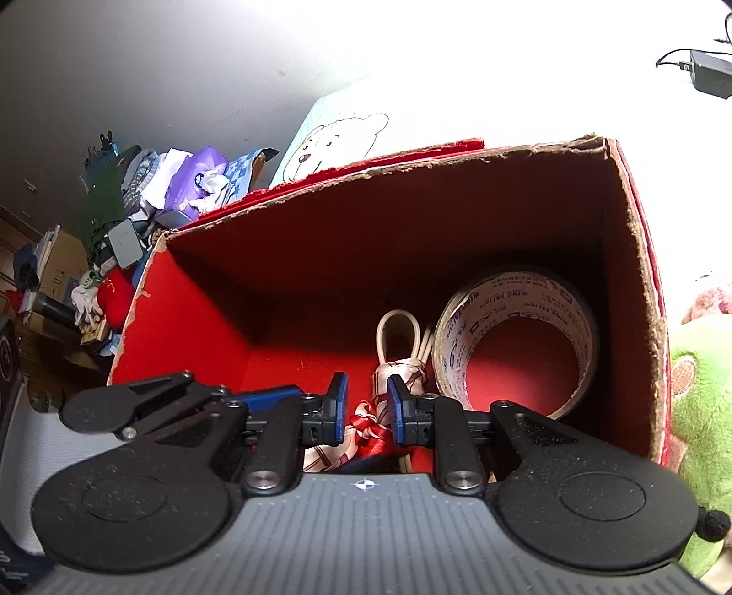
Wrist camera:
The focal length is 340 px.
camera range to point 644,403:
6.2 cm
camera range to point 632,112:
21.6 cm
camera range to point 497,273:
16.2 cm
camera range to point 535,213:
13.2 cm
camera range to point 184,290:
24.7 cm
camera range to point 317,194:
15.4 cm
